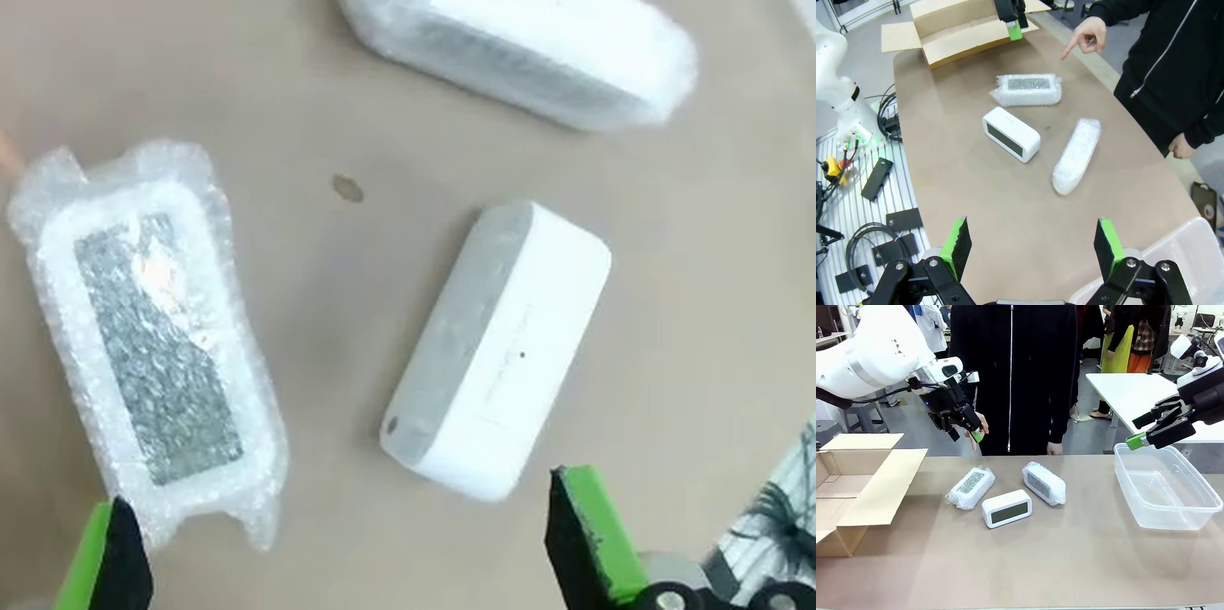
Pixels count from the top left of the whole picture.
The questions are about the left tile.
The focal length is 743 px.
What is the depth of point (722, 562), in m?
0.620
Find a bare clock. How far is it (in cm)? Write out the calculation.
Location: (499, 347)
Endpoints: (434, 482), (558, 215)
Size in the image = √((558 − 434)² + (482 − 215)²) = 294 px
Actual size ≈ 13.3 cm
Depth = focal length × actual size ÷ size in the image = 743 × 13.3 ÷ 294 = 33.6 cm
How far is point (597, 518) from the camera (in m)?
0.116
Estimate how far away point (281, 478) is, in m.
0.318
